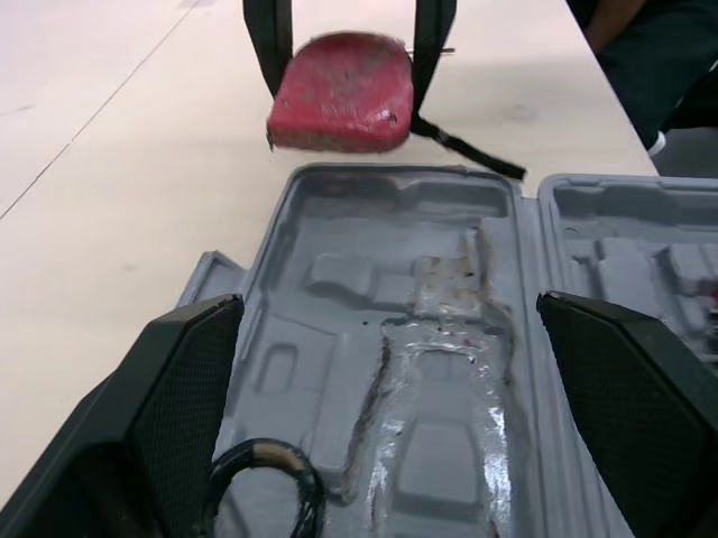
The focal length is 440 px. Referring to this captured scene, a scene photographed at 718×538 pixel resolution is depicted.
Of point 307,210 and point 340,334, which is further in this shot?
point 307,210

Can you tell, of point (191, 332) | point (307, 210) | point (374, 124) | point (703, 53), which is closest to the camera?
point (191, 332)

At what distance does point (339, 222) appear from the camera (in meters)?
0.239

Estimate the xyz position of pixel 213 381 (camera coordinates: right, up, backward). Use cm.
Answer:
(-2.6, -2.0, -8.3)

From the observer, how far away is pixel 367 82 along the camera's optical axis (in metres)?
0.188

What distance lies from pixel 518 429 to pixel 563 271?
74mm

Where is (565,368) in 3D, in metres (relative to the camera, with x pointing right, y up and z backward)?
(0.044, -0.019, -0.091)

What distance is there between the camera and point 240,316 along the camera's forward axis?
3.98 inches

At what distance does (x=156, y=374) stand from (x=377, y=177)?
191 millimetres

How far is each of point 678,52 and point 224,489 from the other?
3.464ft

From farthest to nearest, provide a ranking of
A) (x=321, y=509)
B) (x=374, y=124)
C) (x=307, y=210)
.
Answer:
(x=307, y=210)
(x=374, y=124)
(x=321, y=509)

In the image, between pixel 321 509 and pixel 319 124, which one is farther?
pixel 319 124

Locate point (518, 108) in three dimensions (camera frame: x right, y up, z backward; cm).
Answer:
(11.8, 12.0, -31.1)

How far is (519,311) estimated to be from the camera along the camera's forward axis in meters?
0.184

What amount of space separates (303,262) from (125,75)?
33.6 cm

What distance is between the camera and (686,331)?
174mm

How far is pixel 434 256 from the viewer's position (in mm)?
217

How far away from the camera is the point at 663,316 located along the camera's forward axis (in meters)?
0.180

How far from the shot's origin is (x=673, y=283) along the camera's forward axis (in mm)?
185

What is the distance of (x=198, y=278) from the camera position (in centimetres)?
18.3

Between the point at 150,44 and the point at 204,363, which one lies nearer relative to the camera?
the point at 204,363

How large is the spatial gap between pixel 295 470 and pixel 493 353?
0.089 meters
